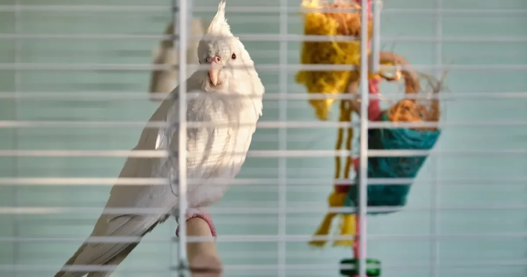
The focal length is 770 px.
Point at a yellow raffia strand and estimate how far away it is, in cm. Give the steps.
Location: (335, 194)
Edges: (333, 245), (348, 100)
Span in pixels = sqrt((348 - 333)^2 + (245 - 100)^2) = 146 px
True span: about 13.4 cm
Depth = focal length * true span / span in pixels = 770 * 13.4 / 146 = 70.7 cm
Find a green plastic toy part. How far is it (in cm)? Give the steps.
Location: (354, 270)
Edges: (340, 267), (380, 267)
Span in pixels = 380 - 340 = 40 px
True span: about 3.2 cm
Depth = focal length * true span / span in pixels = 770 * 3.2 / 40 = 61.6 cm
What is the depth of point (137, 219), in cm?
66.9
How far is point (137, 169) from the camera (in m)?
0.708
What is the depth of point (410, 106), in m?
0.686
